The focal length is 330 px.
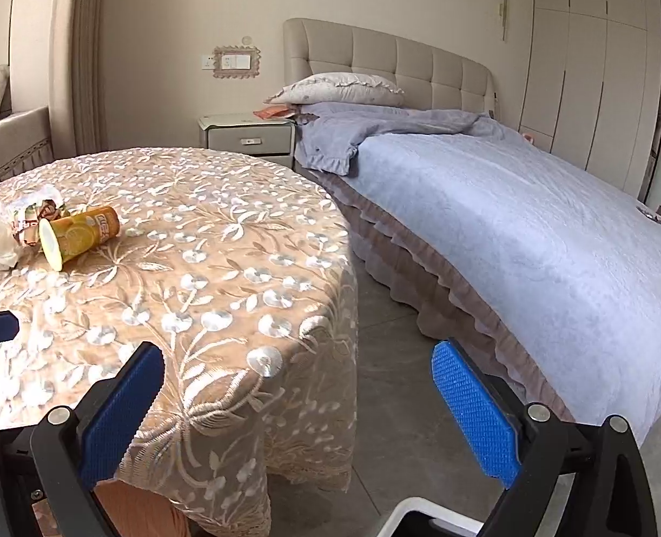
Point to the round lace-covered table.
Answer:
(218,288)

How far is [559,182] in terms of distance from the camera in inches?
43.35

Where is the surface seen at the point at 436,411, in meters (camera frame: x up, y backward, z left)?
(-0.375, -0.790, -0.285)

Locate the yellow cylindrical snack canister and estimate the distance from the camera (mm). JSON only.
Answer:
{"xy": [80, 235], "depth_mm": 265}

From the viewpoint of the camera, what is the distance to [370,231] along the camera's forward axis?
122.9cm

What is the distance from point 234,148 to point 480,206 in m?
1.23

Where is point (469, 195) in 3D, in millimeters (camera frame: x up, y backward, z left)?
(185, -804, -367)

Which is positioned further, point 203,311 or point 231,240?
point 231,240

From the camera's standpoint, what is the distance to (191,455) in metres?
0.17

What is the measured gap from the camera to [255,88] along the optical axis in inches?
67.89

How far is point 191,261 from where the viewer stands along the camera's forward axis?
0.31 meters

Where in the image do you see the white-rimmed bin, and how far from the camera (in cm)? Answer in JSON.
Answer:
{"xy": [385, 531], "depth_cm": 30.5}

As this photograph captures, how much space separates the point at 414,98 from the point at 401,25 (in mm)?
558

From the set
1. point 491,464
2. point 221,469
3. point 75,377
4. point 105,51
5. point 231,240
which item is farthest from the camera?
point 105,51

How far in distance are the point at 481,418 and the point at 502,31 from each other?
3.40 metres

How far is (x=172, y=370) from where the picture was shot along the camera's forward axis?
0.637ft

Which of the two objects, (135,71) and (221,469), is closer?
(221,469)

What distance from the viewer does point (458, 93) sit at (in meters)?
2.21

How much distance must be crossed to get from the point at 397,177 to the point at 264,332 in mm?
893

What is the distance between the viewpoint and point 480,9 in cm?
196.8
